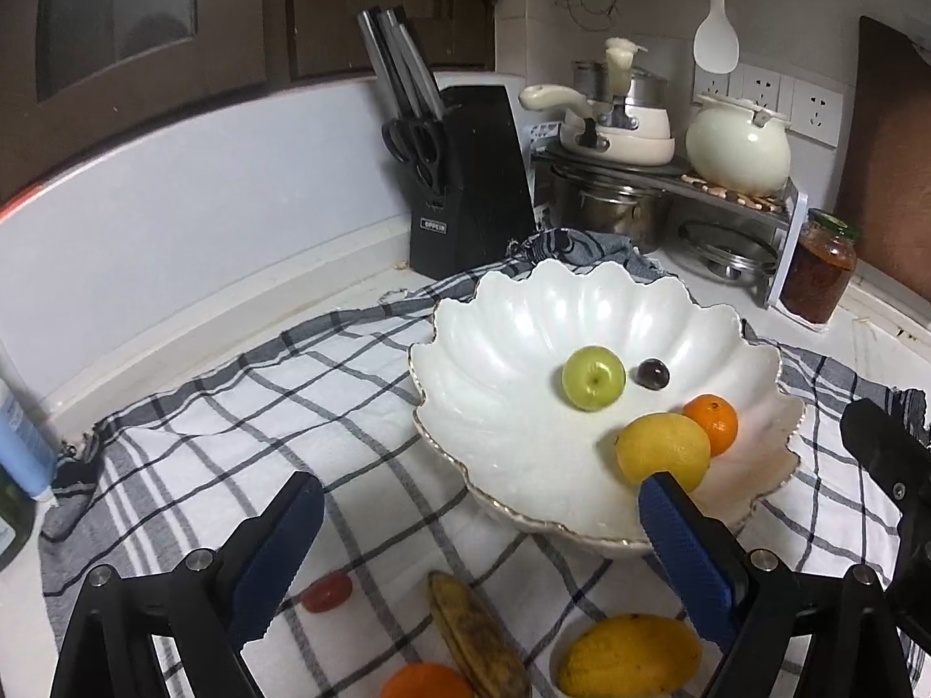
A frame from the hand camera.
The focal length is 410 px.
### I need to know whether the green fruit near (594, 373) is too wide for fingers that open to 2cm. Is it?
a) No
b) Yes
b) Yes

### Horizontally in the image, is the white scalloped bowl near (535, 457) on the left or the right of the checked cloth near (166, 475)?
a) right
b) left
a) right

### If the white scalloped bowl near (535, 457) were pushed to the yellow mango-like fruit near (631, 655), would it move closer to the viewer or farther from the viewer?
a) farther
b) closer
b) closer

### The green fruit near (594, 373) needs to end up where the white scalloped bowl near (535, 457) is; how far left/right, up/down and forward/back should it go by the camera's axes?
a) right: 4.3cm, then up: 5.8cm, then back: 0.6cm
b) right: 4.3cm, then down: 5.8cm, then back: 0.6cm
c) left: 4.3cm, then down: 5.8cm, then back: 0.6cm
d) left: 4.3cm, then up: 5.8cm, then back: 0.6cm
c) left: 4.3cm, then down: 5.8cm, then back: 0.6cm

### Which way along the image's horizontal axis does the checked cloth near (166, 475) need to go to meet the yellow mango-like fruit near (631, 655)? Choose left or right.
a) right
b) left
a) right

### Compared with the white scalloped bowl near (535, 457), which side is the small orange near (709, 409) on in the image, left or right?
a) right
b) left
a) right

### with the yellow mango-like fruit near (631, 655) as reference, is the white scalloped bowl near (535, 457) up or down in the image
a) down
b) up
b) up

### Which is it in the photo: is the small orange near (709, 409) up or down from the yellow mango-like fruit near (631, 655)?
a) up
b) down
a) up

